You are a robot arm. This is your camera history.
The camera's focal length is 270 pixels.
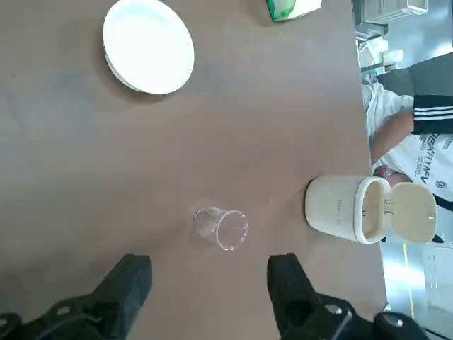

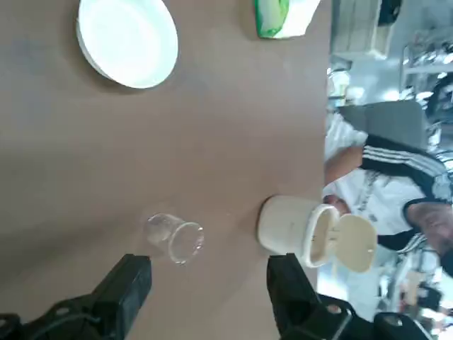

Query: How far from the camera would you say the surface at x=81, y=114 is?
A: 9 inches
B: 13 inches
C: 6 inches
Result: B
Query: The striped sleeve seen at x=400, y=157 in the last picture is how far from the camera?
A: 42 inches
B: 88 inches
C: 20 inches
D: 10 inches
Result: A
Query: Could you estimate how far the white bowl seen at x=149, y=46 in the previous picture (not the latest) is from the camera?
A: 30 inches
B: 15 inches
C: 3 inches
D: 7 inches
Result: B
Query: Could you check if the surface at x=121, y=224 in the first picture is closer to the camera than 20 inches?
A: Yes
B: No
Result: A
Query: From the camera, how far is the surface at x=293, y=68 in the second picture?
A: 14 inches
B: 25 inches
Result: B
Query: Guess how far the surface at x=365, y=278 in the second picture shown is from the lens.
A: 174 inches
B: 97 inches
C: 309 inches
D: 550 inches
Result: B
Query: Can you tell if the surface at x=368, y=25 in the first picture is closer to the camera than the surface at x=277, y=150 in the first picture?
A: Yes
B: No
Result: B
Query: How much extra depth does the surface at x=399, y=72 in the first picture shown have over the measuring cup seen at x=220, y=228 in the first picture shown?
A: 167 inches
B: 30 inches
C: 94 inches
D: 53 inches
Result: B
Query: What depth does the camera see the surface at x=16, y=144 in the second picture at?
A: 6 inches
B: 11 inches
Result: B
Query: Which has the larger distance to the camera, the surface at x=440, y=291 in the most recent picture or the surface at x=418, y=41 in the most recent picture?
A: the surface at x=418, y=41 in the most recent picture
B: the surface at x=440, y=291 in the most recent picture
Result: A
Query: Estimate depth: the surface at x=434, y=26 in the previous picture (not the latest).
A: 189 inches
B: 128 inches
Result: B
